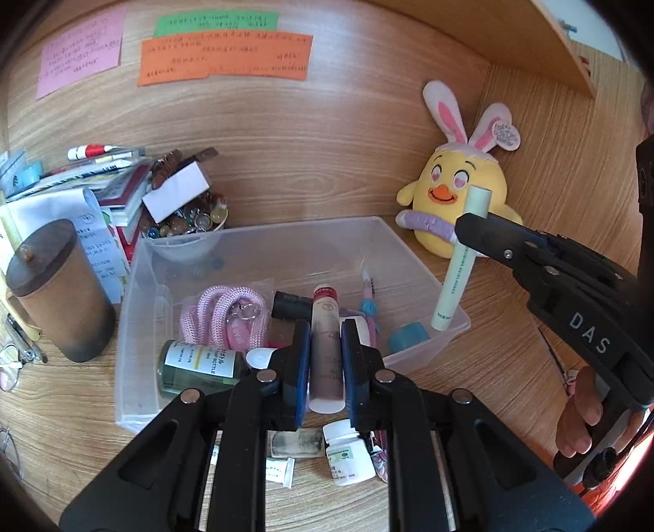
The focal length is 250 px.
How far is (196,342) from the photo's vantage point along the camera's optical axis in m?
0.169

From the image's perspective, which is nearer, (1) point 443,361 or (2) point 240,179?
(1) point 443,361

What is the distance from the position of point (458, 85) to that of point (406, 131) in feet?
0.455

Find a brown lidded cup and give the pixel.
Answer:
[57,290]

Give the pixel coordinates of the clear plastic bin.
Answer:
(135, 295)

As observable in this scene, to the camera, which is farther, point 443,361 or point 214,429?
point 443,361

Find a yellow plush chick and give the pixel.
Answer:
(454, 204)

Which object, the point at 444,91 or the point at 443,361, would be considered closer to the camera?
the point at 443,361

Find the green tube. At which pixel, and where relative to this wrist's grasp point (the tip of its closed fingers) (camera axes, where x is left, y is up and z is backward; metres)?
[462, 262], offset (-0.084, 0.036, -0.009)

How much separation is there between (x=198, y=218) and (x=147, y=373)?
0.568 ft

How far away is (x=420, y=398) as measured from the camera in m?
0.064

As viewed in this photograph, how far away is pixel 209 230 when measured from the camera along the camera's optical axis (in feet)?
0.838

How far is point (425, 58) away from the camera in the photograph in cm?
25.9

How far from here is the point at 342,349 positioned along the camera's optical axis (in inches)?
3.99

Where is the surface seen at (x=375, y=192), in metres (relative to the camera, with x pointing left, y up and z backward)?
(-0.082, 0.121, -0.406)

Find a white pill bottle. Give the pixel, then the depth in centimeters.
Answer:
[348, 454], 13.2 centimeters

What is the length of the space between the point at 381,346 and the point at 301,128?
28.0cm

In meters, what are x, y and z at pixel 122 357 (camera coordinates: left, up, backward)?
(0.121, -0.055, -0.105)

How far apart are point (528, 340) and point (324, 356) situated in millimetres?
342

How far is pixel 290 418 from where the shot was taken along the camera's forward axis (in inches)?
2.57

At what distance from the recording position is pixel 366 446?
14.2cm

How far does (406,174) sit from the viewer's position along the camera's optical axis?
40.0cm

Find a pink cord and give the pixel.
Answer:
(229,315)
